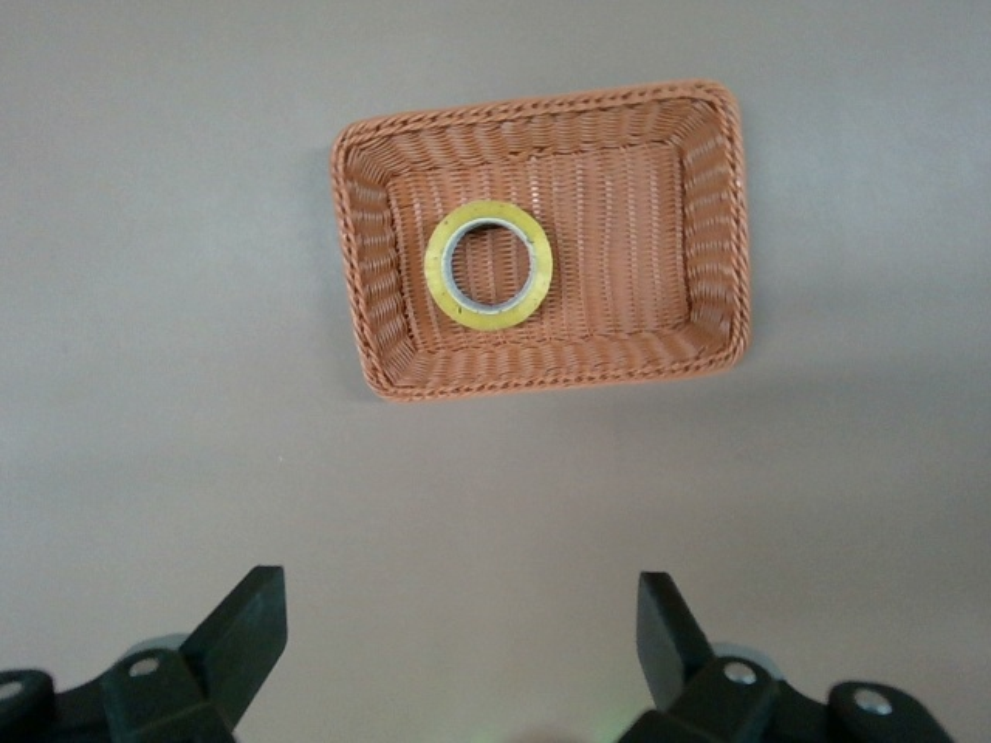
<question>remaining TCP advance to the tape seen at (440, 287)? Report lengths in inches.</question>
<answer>Still 14.7in.</answer>
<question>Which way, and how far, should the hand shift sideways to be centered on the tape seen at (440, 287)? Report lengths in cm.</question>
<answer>Probably 4.3cm to the left.</answer>
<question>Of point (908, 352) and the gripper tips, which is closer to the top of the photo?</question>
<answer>Point (908, 352) is closer to the top edge than the gripper tips.</answer>
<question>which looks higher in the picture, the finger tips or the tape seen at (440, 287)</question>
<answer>In the picture, the tape seen at (440, 287) appears higher than the finger tips.</answer>
